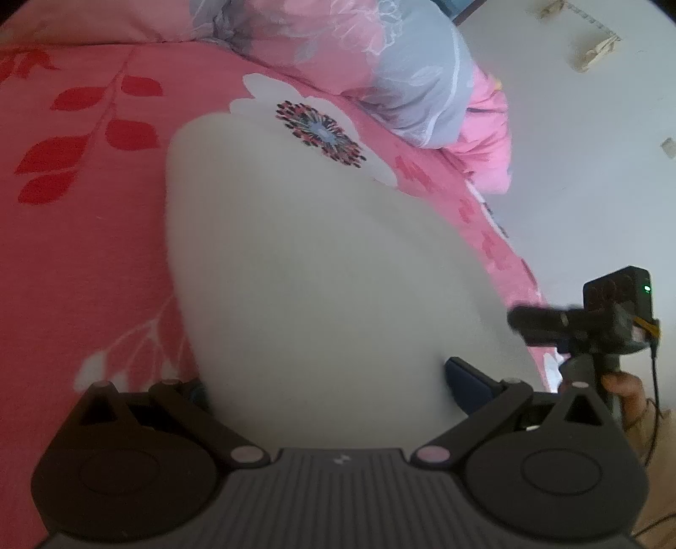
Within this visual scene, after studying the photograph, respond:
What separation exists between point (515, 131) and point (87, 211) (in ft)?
5.642

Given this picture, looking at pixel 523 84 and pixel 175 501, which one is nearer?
pixel 175 501

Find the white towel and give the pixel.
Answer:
(321, 275)

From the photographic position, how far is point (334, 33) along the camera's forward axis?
1.032 ft

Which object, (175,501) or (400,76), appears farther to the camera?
(400,76)

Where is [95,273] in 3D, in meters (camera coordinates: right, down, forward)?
(-0.117, -0.007, 0.114)

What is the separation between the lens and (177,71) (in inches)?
9.67

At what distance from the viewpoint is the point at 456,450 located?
6.1 cm

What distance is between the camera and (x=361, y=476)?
54 mm

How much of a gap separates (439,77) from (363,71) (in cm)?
13.3

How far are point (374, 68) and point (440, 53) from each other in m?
0.120

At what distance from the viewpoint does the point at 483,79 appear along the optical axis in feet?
1.762

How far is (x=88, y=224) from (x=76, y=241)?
13 mm

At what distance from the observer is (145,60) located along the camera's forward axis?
0.726 feet

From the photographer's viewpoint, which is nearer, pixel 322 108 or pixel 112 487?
pixel 112 487

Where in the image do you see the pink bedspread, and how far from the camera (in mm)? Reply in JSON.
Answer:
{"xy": [85, 237], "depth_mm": 118}

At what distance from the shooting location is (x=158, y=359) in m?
0.116

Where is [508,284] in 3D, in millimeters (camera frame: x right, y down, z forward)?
(288, -6, 490)

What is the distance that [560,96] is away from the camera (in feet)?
3.471
